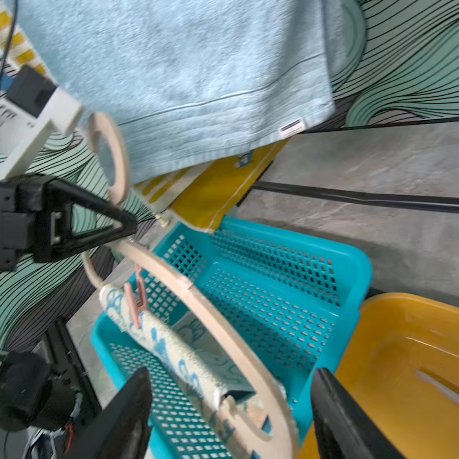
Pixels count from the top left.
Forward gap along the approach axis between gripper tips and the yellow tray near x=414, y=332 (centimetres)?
Something like 15.3 centimetres.
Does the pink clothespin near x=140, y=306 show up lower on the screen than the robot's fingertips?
No.
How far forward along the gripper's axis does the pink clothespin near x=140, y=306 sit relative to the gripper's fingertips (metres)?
0.184 metres forward.
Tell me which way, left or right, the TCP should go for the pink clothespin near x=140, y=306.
left
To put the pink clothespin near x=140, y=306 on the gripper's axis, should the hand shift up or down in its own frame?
You'd move down.
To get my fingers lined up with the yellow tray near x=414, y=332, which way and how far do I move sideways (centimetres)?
Close to 20.4 centimetres right.
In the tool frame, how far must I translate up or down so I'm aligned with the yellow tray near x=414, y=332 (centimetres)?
You'd move 13.3 centimetres down.
